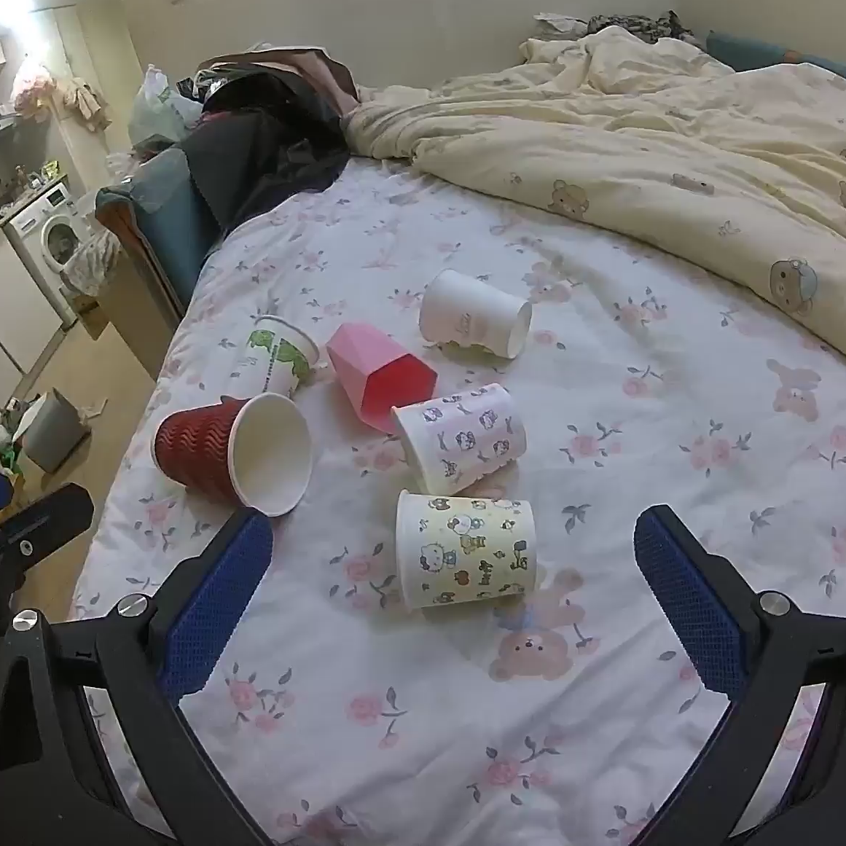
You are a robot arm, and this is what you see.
For the plain white cup at 474,315 to end up at the red ribbed paper cup at 230,457, does it shift right or left?

left

Suppose the fingers open to 0.1 meters. Is the plain white cup at 474,315 too wide to slip between them?

Nope

Relative to the pink faceted cup at 380,377, how far left/right, up/down and forward/back is the plain white cup at 474,315, using the camera's directions? I need it in m.

0.070 to the right, 0.051 up, 0.047 forward

In the picture, is the plain white cup at 474,315 further left or further right than the green-printed white cup at 277,355?

right

